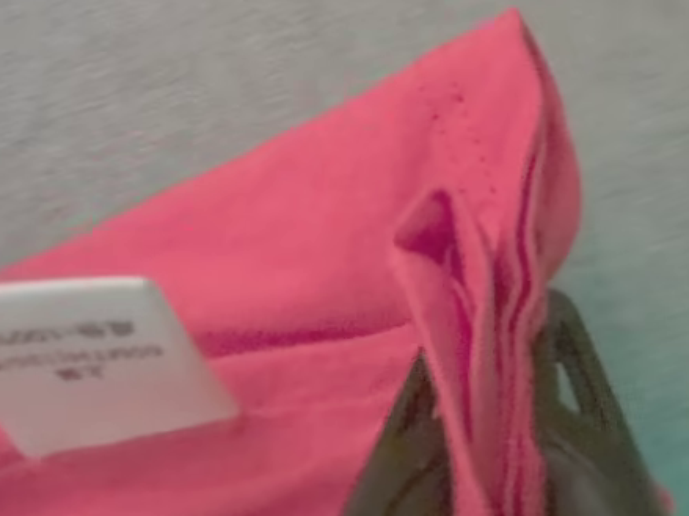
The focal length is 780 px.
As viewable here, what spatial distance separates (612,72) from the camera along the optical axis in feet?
0.567

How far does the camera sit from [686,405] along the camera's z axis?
0.132 meters

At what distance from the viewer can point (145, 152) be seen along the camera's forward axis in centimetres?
18.5

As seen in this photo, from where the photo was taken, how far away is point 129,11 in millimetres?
214

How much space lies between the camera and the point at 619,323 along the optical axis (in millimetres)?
142

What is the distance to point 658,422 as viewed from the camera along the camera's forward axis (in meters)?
0.131

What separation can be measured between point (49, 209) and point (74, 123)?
2.4 centimetres

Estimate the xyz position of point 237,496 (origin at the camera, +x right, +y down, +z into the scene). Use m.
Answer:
(-0.016, 0.036, 0.122)

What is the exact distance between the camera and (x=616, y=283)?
0.479 feet

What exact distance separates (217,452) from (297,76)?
0.098m

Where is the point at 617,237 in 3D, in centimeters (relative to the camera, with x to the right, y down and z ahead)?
(5.6, -0.4, 15.1)

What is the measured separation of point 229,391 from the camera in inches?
4.89

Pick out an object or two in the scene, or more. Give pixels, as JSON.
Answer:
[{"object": "small white label", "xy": [61, 363]}]

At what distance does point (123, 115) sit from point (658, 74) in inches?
4.95
